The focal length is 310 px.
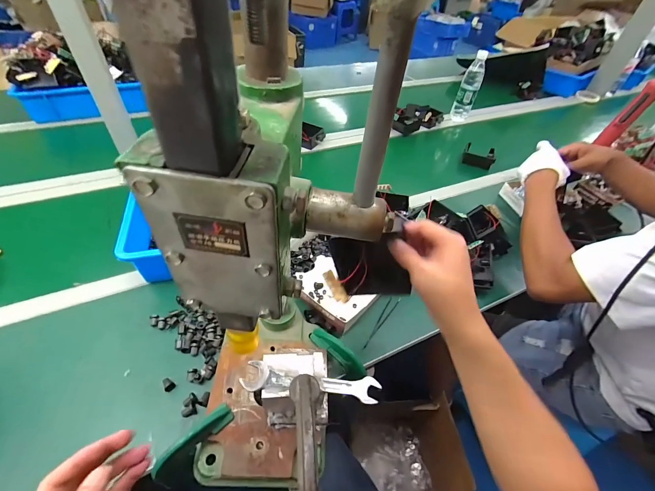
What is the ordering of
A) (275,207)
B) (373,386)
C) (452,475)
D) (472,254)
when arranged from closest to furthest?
(275,207) < (373,386) < (472,254) < (452,475)

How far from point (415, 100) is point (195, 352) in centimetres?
159.7

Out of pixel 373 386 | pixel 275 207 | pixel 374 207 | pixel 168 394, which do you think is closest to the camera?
pixel 275 207

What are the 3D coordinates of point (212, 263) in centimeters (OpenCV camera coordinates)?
(-7.4, 1.2, 19.6)

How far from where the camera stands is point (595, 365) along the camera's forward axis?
64.6 cm

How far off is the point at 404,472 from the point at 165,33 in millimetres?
1093

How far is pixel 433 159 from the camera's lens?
1.24 metres

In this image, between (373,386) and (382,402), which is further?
(382,402)

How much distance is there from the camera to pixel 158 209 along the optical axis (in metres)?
0.16

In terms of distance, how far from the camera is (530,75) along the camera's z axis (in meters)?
1.41

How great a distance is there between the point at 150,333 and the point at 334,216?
44.7 cm

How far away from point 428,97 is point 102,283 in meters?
1.61

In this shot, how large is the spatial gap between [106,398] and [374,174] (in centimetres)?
52.3

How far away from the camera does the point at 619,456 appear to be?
0.98 metres

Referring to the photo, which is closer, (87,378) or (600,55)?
(87,378)

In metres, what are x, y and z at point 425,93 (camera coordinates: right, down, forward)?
(0.502, -0.780, 1.569)

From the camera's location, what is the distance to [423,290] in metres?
0.33

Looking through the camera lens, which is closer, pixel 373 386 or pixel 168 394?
pixel 373 386

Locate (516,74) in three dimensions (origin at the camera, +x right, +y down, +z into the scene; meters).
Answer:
(0.891, -0.810, 1.446)

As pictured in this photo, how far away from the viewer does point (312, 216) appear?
0.22 metres

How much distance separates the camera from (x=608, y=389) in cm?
62.0

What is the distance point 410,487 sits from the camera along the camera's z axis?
86.3cm

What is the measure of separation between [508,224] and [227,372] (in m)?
0.75
